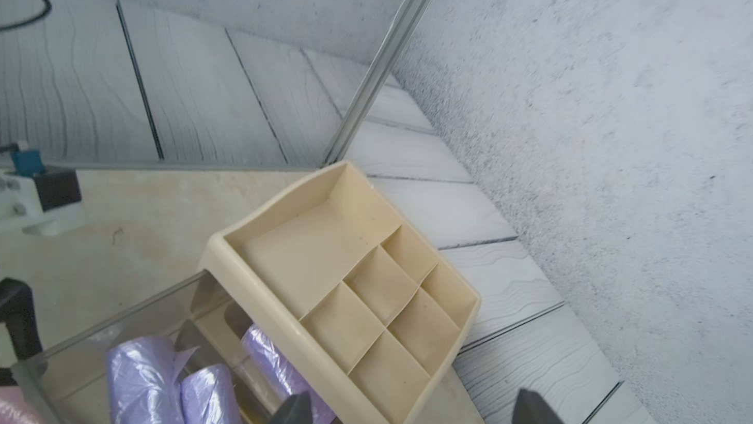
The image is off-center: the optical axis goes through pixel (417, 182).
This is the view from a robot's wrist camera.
Q: Tell me the x, y and z of the purple roll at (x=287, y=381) as seen from the camera, in metres, with x right, y forward, z up.
A: (-0.108, 0.290, -0.141)
